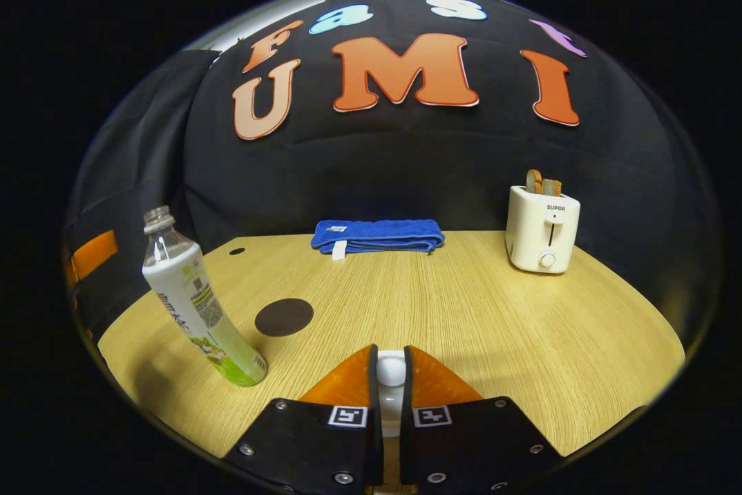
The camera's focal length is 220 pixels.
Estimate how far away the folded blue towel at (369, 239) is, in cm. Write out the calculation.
Physical size ≈ 35.0 cm
Edges: (311, 240), (444, 239)
Apparent size = √((444 - 311)² + (240 - 239)²) = 133 px
Depth = focal length · physical size / apparent size = 220 · 35.0 / 133 = 57.9 cm
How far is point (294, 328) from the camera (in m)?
0.266
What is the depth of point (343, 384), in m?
0.091
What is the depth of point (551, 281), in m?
0.322
